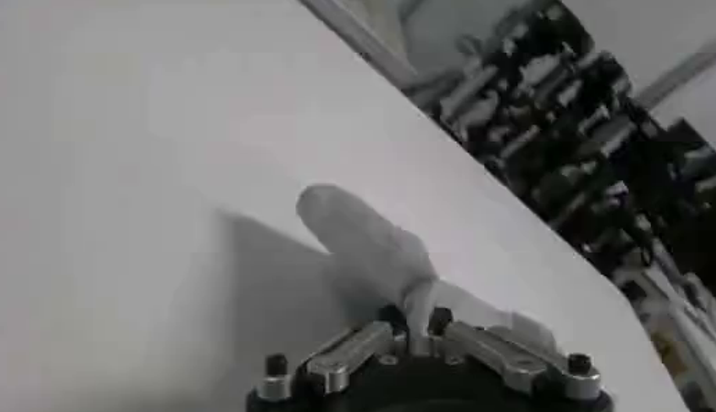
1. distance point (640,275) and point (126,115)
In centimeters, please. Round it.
roughly 176 cm
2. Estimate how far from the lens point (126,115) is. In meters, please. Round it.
roughly 0.26 m
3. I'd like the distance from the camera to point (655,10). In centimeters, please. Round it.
roughly 155 cm
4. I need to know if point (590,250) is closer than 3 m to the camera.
yes
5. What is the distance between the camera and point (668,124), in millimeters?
roughly 1892 mm
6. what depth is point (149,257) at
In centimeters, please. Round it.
roughly 22 cm
